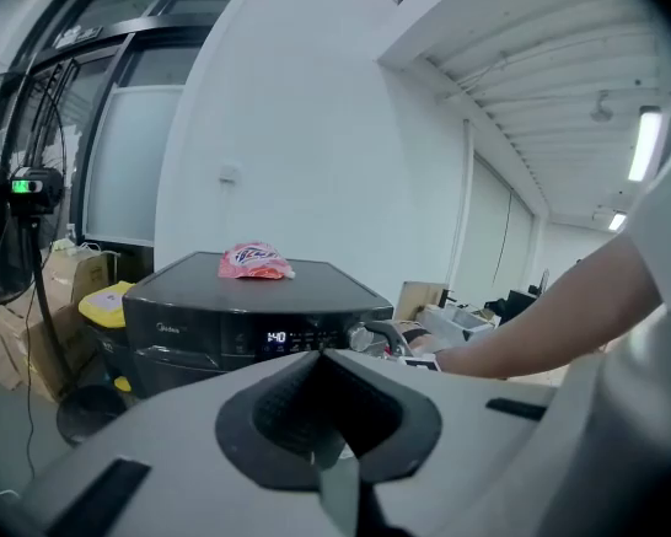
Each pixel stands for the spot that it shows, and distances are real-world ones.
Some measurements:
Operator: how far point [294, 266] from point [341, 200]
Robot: 23.2 inches.
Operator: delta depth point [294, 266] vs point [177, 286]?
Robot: 15.1 inches.
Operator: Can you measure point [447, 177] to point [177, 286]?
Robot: 74.3 inches.
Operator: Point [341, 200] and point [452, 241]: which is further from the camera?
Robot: Point [452, 241].
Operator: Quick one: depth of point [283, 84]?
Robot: 29.7 inches.
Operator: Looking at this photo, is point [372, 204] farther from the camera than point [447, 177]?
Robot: No.
